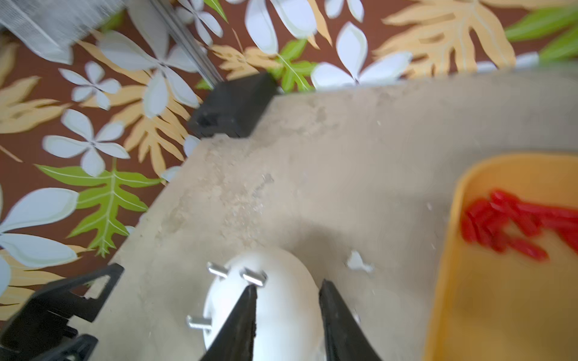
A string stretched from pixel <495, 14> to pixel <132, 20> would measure 75.1 cm.
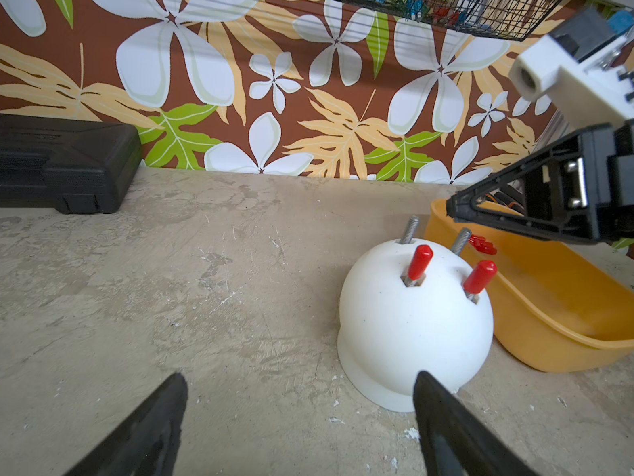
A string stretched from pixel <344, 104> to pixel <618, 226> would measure 46.8 cm.
